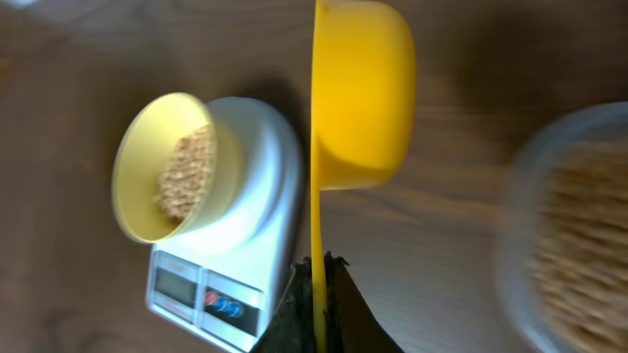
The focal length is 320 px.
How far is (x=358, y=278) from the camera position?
0.793ft

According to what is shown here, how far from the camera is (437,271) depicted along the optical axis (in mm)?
216

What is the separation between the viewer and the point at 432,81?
0.242 metres

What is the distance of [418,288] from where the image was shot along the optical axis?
0.220 m

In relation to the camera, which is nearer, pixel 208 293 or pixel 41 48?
pixel 208 293

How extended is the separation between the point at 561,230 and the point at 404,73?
10.7 cm

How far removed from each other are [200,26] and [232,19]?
2.11 inches

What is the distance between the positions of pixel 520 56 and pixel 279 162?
187mm

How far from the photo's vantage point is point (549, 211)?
143mm

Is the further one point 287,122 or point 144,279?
point 144,279

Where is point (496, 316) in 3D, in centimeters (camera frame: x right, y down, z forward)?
(11.5, 8.8, 19.6)

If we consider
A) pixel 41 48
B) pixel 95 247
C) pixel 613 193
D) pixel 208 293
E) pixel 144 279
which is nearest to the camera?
pixel 613 193

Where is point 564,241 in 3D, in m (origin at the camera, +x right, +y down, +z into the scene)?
(0.112, 0.029, 0.139)

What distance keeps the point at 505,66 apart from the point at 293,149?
0.547 feet

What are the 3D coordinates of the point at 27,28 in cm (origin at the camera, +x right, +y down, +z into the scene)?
(-63.1, -32.6, 70.5)

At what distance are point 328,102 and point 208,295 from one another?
25.1 centimetres

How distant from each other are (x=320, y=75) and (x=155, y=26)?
0.457 m

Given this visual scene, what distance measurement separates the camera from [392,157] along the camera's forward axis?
4.05 inches

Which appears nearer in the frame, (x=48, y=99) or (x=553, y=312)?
(x=553, y=312)

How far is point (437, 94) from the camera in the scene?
9.38 inches

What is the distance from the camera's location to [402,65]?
10.0cm

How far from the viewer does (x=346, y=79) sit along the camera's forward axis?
0.094 metres

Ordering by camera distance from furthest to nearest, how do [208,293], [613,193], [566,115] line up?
1. [208,293]
2. [566,115]
3. [613,193]
